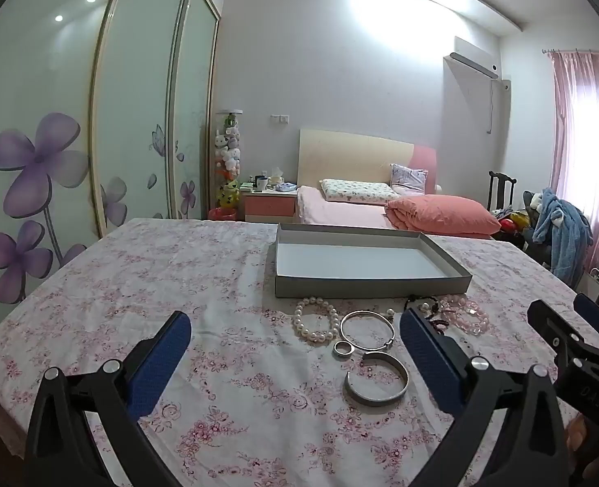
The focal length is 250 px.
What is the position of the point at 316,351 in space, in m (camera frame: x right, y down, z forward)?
(0.019, 0.116, 0.253)

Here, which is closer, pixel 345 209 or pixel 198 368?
pixel 198 368

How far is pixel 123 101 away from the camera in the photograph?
2.721ft

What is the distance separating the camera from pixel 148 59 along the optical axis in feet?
2.996

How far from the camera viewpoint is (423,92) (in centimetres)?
212.3

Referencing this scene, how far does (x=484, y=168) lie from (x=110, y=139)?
363.4cm

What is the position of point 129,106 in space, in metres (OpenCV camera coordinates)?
(-0.836, -0.672, 0.892)

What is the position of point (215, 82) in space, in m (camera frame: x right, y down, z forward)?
(-0.811, -1.567, 1.992)

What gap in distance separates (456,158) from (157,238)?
305.1cm

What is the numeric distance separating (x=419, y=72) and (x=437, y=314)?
282.0cm

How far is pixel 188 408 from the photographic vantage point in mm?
169

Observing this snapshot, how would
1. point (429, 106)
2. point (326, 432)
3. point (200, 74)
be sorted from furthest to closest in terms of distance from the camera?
point (429, 106)
point (200, 74)
point (326, 432)

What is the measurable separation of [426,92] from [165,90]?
2504 mm

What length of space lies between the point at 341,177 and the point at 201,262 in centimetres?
216.0

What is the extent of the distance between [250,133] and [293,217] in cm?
92.9

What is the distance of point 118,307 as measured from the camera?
0.268 m

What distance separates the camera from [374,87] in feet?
6.907

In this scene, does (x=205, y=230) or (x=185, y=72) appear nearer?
(x=205, y=230)

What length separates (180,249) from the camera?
446 mm

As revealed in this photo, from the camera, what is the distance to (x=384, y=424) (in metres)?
0.169

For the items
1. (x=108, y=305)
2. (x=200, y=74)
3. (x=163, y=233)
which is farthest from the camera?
(x=200, y=74)

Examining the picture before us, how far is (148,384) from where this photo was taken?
2.48 inches

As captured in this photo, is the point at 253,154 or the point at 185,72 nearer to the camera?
the point at 185,72
